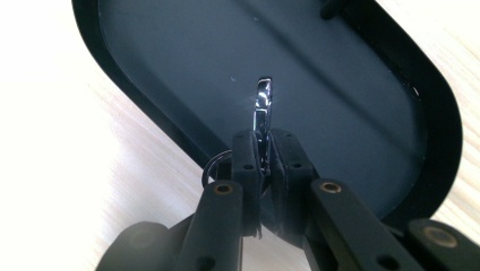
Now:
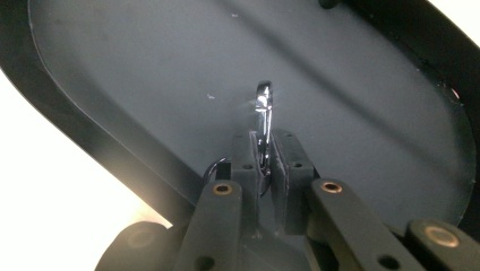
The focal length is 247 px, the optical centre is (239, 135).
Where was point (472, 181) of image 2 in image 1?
[423, 158]
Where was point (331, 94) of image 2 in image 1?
[324, 84]
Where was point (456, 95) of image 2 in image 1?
[416, 92]
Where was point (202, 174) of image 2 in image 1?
[221, 138]
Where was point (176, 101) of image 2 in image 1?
[206, 80]
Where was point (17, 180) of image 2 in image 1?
[78, 132]
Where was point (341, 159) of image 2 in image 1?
[327, 135]
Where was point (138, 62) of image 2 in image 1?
[179, 48]
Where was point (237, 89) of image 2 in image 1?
[253, 75]
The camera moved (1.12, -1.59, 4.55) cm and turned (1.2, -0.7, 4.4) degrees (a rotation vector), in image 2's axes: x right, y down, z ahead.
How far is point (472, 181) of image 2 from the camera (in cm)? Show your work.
Same point in image 1: (423, 158)
Lens distortion: small
With the camera's turn undone = (423, 158) rotated by (-1.2, 0.7, -4.4) degrees = (429, 149)
Disparity in x = 429 - 472 = -43 px
Pixels from centre = 429 - 239 = 190 px
Depth = (focal length · move right - pixels from centre · move ahead) / disparity = (247 · 1.12 - 190 · 4.55) / (-43) = (276.64 - 864.5) / (-43) = -587.86 / (-43) = 13.7 cm
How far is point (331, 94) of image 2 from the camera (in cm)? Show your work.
Same point in image 1: (324, 84)
Lens distortion: small
With the camera's turn undone = (324, 84) rotated by (-1.2, 0.7, -4.4) degrees = (323, 83)
Disparity in y = 83 - 94 = -11 px
Pixels from centre = 83 - 135 = -52 px
Depth = (focal length · move down - pixels from centre · move ahead) / disparity = (247 · (-1.59) - (-52) · 4.55) / (-11) = (-392.73 - (-236.6)) / (-11) = -156.13 / (-11) = 14.2 cm
